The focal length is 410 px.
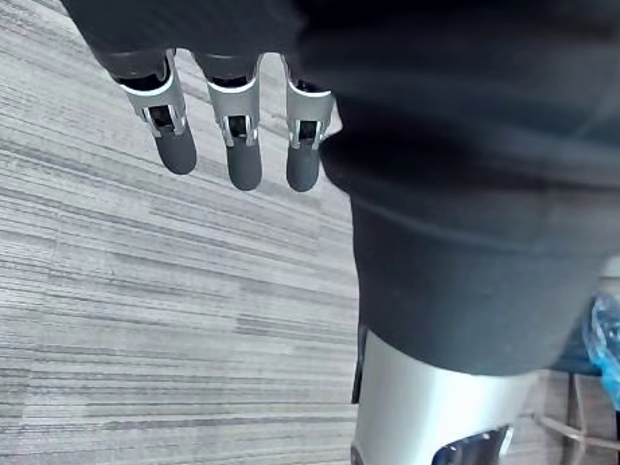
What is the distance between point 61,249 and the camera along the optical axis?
534mm

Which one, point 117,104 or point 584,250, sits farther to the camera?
point 117,104

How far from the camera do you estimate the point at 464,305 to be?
0.061 meters

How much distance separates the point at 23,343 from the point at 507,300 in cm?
59.3

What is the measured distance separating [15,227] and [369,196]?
0.579m

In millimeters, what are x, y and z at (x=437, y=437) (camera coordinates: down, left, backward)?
(35, -22, -69)

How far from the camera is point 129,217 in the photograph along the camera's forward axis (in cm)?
58.9

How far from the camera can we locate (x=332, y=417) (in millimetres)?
755

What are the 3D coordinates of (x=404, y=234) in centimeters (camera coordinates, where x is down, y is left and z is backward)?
(0.0, -1.4, -6.2)

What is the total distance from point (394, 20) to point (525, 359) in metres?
0.055

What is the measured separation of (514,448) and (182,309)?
0.989 m

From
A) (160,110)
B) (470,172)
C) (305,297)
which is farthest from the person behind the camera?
(305,297)

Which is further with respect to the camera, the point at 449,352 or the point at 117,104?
the point at 117,104

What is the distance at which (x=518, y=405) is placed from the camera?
71 mm

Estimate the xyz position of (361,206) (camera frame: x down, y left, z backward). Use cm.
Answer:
(-0.4, -0.8, -6.7)

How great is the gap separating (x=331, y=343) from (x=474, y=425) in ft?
2.390

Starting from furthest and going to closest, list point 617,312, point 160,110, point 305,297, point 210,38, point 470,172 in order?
1. point 617,312
2. point 305,297
3. point 160,110
4. point 210,38
5. point 470,172

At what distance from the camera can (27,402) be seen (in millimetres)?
498

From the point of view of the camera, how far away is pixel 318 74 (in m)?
0.064

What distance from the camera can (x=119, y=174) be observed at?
1.922 feet

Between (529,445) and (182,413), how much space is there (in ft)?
3.325

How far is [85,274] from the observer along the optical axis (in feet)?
1.796

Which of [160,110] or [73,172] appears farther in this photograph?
[73,172]
